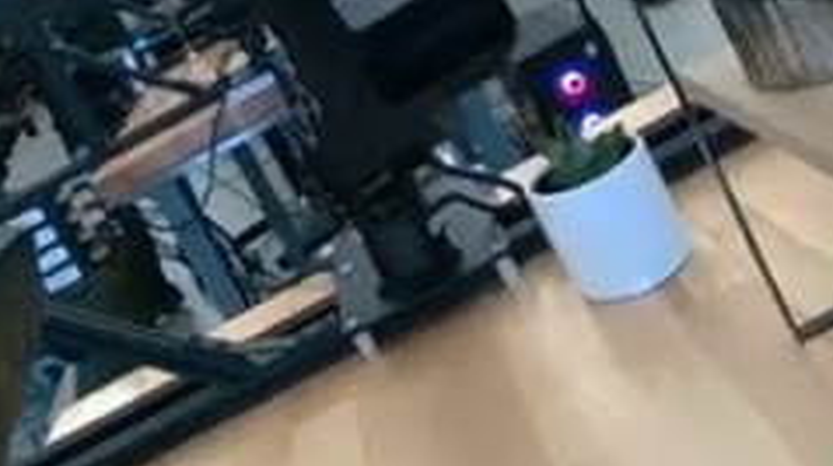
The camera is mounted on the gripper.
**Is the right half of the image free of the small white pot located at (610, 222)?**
No

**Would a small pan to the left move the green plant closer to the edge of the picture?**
Yes

